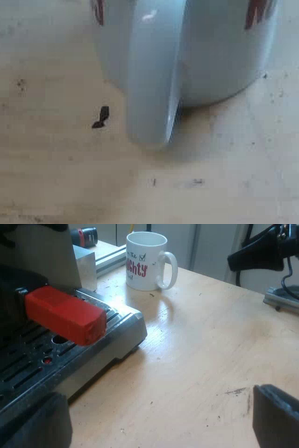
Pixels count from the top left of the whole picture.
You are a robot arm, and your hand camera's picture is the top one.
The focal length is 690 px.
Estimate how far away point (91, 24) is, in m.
0.30
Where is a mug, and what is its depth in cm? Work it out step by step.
Location: (217, 20)
Endpoints: (94, 27), (274, 27)
Apparent span = 274 - 94 = 180 px
True span ≈ 7.3 cm
Depth = focal length * true span / apparent span = 690 * 7.3 / 180 = 28.0 cm
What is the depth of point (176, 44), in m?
0.23
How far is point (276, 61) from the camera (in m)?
0.31
